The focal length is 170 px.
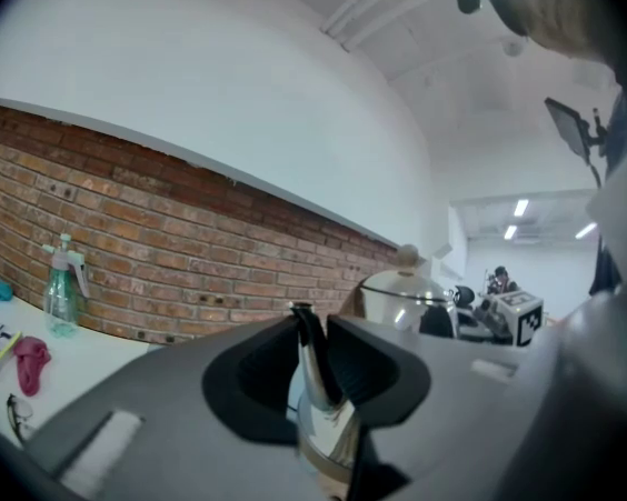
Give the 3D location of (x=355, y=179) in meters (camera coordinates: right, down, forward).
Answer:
(0.210, -0.353, 0.784)

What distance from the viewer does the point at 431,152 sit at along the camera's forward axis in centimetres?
179.1

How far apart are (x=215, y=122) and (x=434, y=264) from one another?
2.138m

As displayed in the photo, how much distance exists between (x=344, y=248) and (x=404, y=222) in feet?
1.894

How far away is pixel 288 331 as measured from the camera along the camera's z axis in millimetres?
88

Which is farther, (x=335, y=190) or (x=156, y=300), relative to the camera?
(x=335, y=190)

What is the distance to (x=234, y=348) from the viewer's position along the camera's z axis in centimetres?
6.2

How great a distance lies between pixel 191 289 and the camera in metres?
0.497

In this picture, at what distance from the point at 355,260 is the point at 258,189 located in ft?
2.276

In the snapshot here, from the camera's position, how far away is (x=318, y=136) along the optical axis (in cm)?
62.5

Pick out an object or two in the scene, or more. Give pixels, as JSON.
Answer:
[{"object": "domed lid", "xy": [400, 290]}]

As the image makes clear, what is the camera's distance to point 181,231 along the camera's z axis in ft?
1.532

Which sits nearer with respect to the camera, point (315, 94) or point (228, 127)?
point (228, 127)

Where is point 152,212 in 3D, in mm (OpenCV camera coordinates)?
(-513, -114, 402)

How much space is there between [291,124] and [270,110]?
97mm

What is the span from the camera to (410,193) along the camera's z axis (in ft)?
4.137

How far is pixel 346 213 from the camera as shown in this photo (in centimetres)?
75.0

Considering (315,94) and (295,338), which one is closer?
(295,338)
